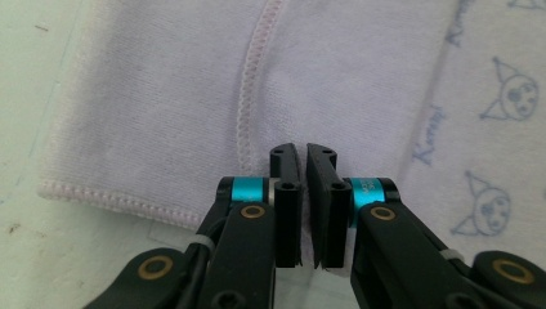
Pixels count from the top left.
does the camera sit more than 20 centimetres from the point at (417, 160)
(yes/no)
No

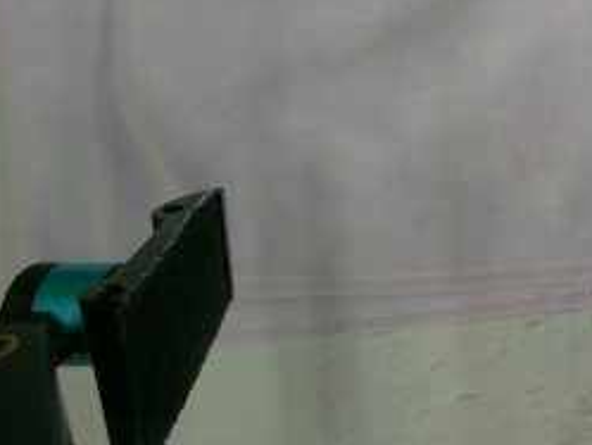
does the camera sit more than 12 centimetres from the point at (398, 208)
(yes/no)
Yes

